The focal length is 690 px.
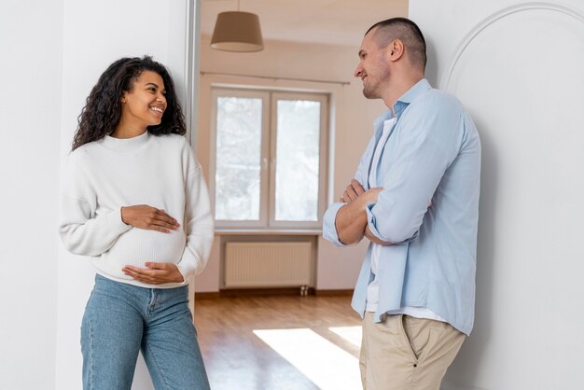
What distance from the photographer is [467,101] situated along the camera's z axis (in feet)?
5.47

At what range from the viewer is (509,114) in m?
1.54

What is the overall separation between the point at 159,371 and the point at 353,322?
4502 mm

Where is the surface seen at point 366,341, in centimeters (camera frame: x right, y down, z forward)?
(18, 36, 171)

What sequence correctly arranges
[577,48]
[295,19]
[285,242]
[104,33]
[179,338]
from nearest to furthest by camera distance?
[577,48] < [179,338] < [104,33] < [295,19] < [285,242]

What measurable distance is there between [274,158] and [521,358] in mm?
6548

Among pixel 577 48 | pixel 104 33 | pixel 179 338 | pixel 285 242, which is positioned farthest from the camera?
pixel 285 242

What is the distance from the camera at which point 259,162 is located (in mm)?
7938

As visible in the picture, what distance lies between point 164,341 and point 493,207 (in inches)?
42.3

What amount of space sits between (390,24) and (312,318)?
5111 mm

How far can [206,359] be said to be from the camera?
16.0ft

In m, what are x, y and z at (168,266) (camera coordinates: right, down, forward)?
(-0.37, 0.22, 2.08)

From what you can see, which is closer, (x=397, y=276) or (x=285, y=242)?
(x=397, y=276)

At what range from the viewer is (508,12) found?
153cm

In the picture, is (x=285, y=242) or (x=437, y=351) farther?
(x=285, y=242)

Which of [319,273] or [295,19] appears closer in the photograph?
[295,19]

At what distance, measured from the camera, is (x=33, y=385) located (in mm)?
2533

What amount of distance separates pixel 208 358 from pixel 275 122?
3.68 m

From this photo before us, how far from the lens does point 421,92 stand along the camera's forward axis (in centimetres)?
166

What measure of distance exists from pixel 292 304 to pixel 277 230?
895 mm

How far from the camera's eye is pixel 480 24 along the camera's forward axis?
1606 millimetres

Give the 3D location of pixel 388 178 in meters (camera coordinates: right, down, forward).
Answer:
(0.21, -0.04, 1.52)

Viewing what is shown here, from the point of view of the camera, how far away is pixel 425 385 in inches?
61.3
